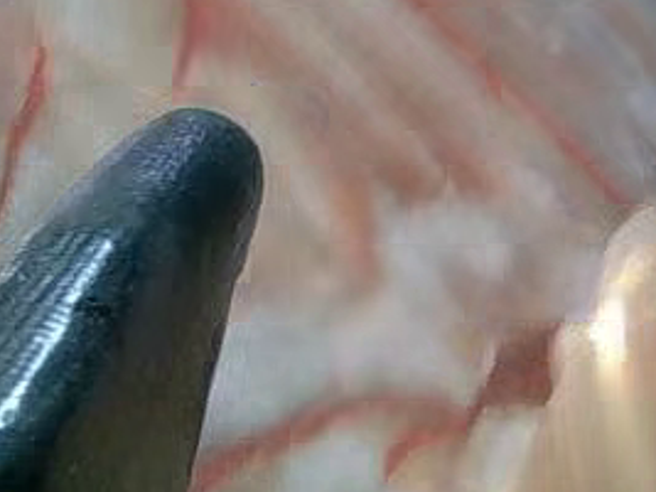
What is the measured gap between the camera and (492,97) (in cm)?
26.8

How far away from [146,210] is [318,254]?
0.111 m

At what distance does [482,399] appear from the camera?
7.73 inches

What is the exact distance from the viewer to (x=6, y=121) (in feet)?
0.549

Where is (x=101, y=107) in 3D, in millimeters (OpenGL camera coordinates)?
(-39, 25, -181)

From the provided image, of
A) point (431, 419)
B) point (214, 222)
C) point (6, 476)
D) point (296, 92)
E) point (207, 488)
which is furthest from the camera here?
point (296, 92)

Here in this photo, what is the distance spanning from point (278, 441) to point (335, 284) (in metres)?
0.037

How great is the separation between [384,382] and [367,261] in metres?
0.026

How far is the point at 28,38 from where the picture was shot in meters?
0.180

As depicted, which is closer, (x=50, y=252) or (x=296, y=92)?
(x=50, y=252)

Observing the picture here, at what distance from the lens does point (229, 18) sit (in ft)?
0.714

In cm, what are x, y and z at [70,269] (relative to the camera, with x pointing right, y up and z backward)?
(-1.8, -0.1, -7.4)

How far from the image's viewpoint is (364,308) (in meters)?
0.192

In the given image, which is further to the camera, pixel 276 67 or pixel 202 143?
pixel 276 67

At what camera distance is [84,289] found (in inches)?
2.84

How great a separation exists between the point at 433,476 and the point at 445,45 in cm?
13.2

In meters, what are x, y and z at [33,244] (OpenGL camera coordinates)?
(-0.021, 0.000, -0.079)

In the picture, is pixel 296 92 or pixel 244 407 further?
pixel 296 92

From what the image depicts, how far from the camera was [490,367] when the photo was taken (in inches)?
8.01

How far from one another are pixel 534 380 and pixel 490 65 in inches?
4.12

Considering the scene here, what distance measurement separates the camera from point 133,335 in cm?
7.3

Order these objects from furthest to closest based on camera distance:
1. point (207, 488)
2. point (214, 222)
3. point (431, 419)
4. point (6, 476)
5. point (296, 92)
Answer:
point (296, 92) → point (431, 419) → point (207, 488) → point (214, 222) → point (6, 476)
